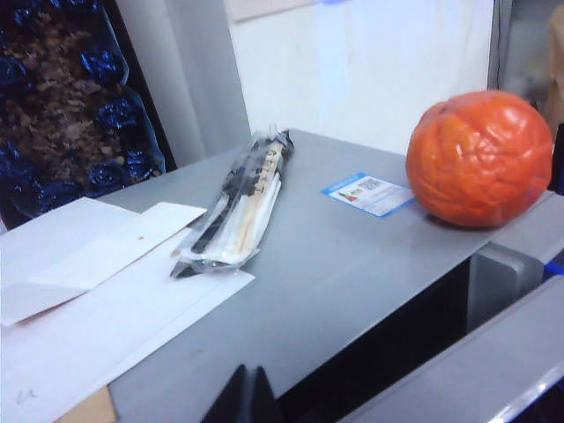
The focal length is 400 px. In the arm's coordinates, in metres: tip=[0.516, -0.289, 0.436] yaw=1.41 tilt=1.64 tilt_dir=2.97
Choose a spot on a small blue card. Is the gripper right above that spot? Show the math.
Small blue card: pixel (367, 194)
Where the gripper would land: below the picture
Gap right in the picture ≈ 0.056 m
Gap up in the picture ≈ 0.203 m
Picture right, in the arm's axes = (cos(yaw), sin(yaw)) = (cos(1.41), sin(1.41)) = (0.160, 0.987)
Picture up, in the arm's axes = (-sin(yaw), cos(yaw)) = (-0.987, 0.160)
Move = gap right × picture right + gap up × picture up = 0.056 × (0.160, 0.987) + 0.203 × (-0.987, 0.160) = (-0.191, 0.088) m
Target = tip + move = (0.516, -0.289) + (-0.191, 0.088) = (0.325, -0.201) m
Length of the move = √((-0.191)² + 0.088²) = 0.210 m
Lined up (within 0.02 m)? 0.210 ≥ 0.02, so no
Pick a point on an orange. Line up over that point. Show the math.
Orange: pixel (480, 159)
Where the gripper would land: below the picture
Gap right in the picture ≈ 0.104 m
Gap up in the picture ≈ 0.122 m
Picture right, in the arm's axes = (cos(yaw), sin(yaw)) = (cos(1.41), sin(1.41)) = (0.160, 0.987)
Picture up, in the arm's axes = (-sin(yaw), cos(yaw)) = (-0.987, 0.160)
Move = gap right × picture right + gap up × picture up = 0.104 × (0.160, 0.987) + 0.122 × (-0.987, 0.160) = (-0.104, 0.122) m
Target = tip + move = (0.516, -0.289) + (-0.104, 0.122) = (0.412, -0.167) m
Length of the move = √((-0.104)² + 0.122²) = 0.160 m
Lined up already (within 0.02 m)? 0.160 ≥ 0.02, so no
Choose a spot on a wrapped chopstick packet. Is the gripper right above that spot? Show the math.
Wrapped chopstick packet: pixel (237, 206)
Where the gripper would land: below the picture
Gap right in the picture ≈ -0.037 m
Gap up in the picture ≈ 0.189 m
Picture right, in the arm's axes = (cos(yaw), sin(yaw)) = (cos(1.41), sin(1.41)) = (0.160, 0.987)
Picture up, in the arm's axes = (-sin(yaw), cos(yaw)) = (-0.987, 0.160)
Move = gap right × picture right + gap up × picture up = -0.037 × (0.160, 0.987) + 0.189 × (-0.987, 0.160) = (-0.192, -0.006) m
Target = tip + move = (0.516, -0.289) + (-0.192, -0.006) = (0.324, -0.295) m
Length of the move = √((-0.192)² + (-0.006)²) = 0.192 m
Lined up (within 0.02 m)? 0.192 ≥ 0.02, so no
